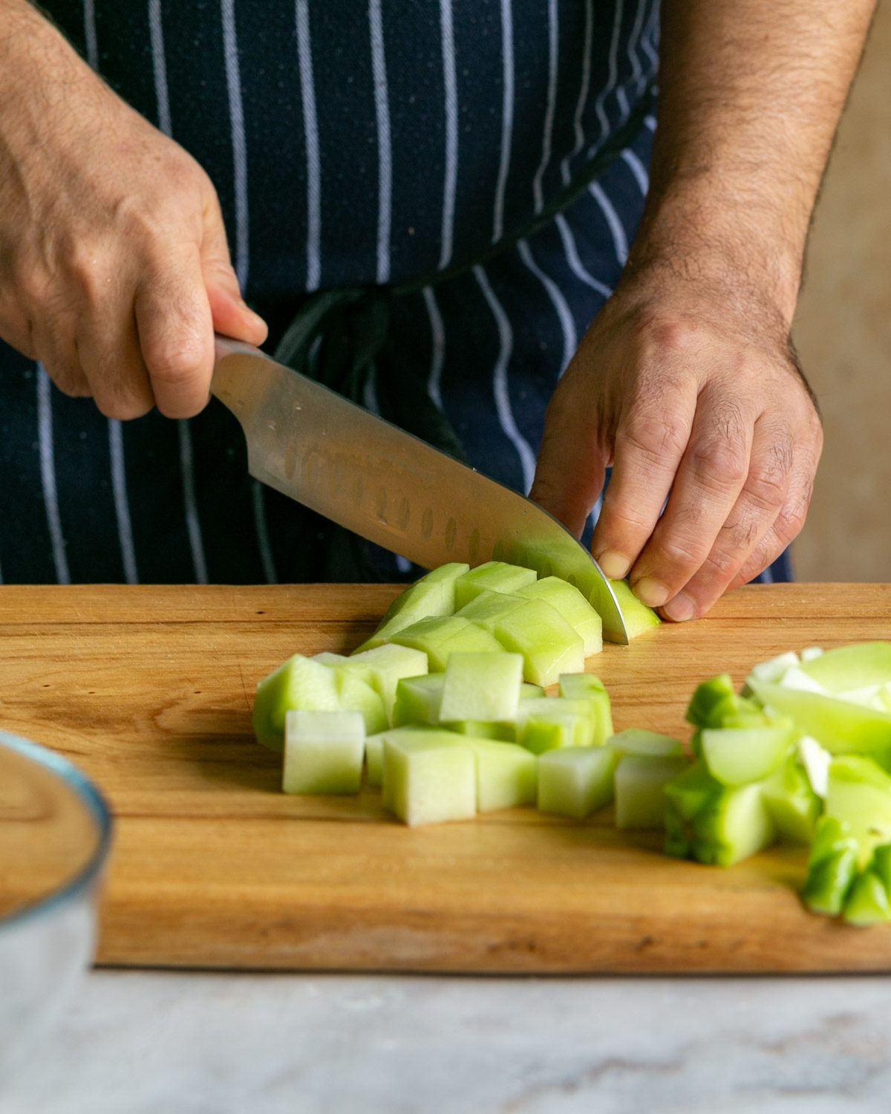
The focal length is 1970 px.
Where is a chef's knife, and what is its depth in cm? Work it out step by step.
Position in the image: (391, 481)
Edge pixels: (211, 385), (621, 619)
Span in the image = √((621 - 211)² + (619 - 385)²) = 472 px
Physical span ≈ 18.5 cm
Distance = focal length · physical span / span in the image = 1970 · 18.5 / 472 = 77.2 cm
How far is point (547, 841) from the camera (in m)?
0.60
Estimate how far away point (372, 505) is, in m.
0.78
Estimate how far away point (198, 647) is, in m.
0.74
